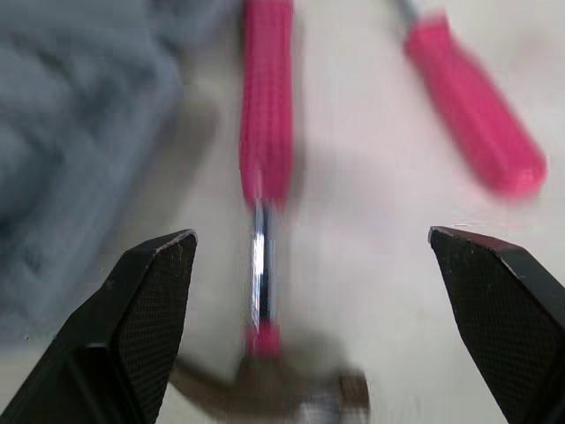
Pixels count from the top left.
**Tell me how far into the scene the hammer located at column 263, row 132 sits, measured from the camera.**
roughly 13.3 centimeters

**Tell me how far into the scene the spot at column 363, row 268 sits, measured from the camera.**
roughly 12.9 centimeters

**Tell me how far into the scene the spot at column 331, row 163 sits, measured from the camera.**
roughly 14.1 centimeters

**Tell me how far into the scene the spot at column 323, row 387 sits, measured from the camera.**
roughly 11.5 centimeters

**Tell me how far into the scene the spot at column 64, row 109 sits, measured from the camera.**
roughly 13.1 centimeters

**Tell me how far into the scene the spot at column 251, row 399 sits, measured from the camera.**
roughly 11.0 centimeters

